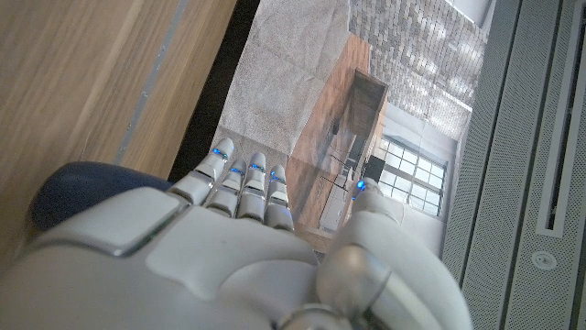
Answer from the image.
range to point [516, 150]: 115 centimetres
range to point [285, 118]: 54 centimetres
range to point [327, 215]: 57 centimetres
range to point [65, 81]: 16 centimetres
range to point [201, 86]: 51 centimetres
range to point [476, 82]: 74 centimetres
